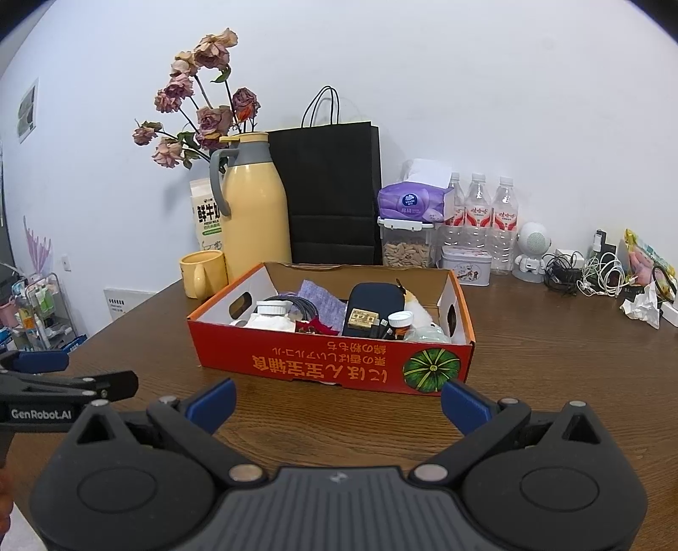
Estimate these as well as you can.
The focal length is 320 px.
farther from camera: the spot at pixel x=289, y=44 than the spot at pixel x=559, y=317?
yep
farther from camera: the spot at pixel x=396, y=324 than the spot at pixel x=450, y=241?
nope
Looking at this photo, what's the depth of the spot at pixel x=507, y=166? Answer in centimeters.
about 60.3 cm
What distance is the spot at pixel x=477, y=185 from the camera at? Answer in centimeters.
about 62.6 cm
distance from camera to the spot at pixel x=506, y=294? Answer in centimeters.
about 57.2 cm
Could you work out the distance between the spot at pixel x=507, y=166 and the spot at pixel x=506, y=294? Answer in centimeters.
about 30.4 cm
